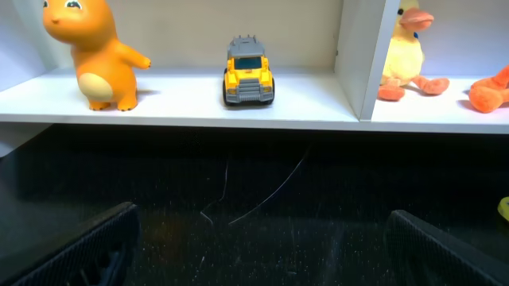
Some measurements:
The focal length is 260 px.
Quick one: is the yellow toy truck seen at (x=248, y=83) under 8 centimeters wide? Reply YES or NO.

YES

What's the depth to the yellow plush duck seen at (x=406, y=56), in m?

0.323 meters

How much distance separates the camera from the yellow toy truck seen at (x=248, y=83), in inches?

11.6 inches

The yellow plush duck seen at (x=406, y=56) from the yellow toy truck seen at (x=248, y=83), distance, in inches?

8.1 inches

